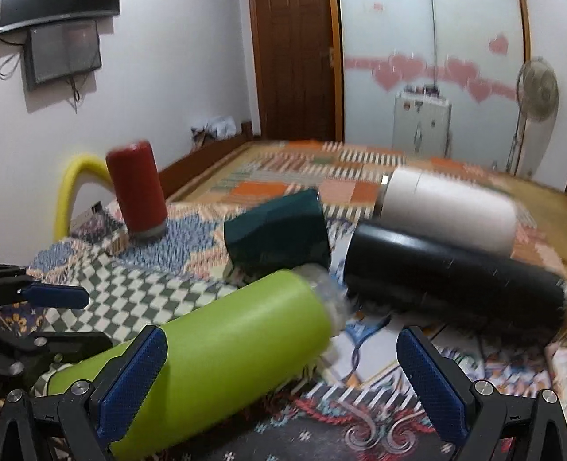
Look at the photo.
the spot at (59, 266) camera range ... 15 in.
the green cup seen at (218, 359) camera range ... 5 in.
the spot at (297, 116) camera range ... 103 in.
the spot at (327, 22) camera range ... 78 in.
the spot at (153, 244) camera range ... 12 in.
